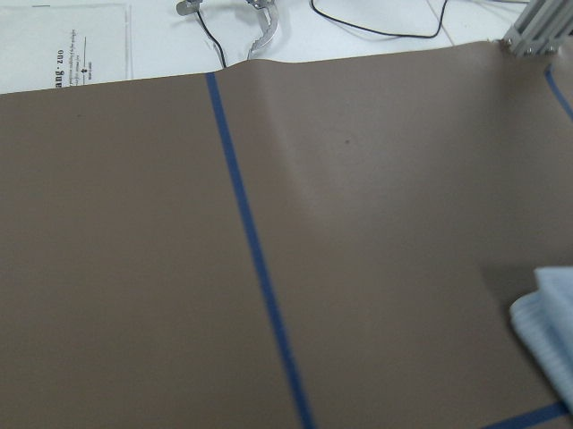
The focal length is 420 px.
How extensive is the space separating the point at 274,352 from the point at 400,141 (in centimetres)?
24.9

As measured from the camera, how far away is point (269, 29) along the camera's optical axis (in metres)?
0.613

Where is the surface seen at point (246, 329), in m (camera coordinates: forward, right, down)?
(0.333, -0.032, 0.090)

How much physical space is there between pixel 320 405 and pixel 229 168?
0.221 m

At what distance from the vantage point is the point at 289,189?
394 mm

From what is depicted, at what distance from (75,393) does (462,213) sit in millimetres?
363

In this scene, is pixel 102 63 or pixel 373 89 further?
pixel 102 63

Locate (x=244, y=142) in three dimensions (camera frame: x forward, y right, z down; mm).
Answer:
(412, -42, -74)

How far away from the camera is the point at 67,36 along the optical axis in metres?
0.577

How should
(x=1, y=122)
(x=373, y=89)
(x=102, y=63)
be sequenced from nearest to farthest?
(x=1, y=122) < (x=373, y=89) < (x=102, y=63)

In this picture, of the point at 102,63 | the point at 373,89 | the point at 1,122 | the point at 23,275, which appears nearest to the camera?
the point at 23,275

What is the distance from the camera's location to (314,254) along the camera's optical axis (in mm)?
367

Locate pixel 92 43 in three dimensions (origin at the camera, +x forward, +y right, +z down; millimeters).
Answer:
(576, -269, -241)

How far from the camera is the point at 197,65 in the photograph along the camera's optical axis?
22.82 inches

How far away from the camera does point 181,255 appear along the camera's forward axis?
35.5 cm

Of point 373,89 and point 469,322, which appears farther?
point 373,89

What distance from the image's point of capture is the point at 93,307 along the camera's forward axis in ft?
1.078

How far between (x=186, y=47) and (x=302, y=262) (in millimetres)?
398

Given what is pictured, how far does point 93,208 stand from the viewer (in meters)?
0.365

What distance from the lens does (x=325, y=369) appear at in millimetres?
325

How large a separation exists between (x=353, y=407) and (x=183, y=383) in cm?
12.9

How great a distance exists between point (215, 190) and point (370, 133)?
0.565 ft

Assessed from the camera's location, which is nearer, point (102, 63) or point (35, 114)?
point (35, 114)
